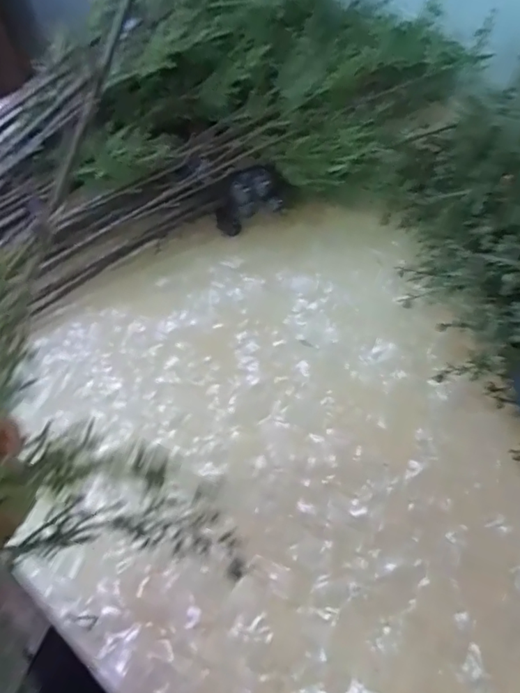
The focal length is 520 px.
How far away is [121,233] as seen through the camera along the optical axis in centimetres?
49.4

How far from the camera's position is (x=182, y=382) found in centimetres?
42.6

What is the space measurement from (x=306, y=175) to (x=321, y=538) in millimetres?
323

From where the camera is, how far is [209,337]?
17.81 inches

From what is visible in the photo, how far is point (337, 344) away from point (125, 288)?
0.652 feet

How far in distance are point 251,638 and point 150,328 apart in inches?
10.03

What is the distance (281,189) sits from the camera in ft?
1.684

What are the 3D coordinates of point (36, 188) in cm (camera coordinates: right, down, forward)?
(-21.2, -15.0, 49.8)

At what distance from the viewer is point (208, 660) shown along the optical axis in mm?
316

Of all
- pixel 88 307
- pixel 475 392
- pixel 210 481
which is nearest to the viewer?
pixel 210 481

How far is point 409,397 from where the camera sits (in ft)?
1.371

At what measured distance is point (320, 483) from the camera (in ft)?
1.234

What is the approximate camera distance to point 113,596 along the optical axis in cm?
33.7

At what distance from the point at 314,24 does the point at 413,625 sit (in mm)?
576

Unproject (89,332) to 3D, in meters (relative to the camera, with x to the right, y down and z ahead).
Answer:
(-0.148, -0.012, 0.457)

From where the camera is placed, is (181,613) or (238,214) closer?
(181,613)

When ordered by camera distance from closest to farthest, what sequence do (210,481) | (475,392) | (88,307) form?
(210,481) → (475,392) → (88,307)

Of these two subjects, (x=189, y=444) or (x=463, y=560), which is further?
(x=189, y=444)

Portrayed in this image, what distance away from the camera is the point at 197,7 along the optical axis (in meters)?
0.549

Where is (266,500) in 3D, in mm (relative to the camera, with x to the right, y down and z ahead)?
(5, 109, 370)

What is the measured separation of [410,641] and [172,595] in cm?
15.0

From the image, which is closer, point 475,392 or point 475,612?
point 475,612

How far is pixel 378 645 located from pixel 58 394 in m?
0.289
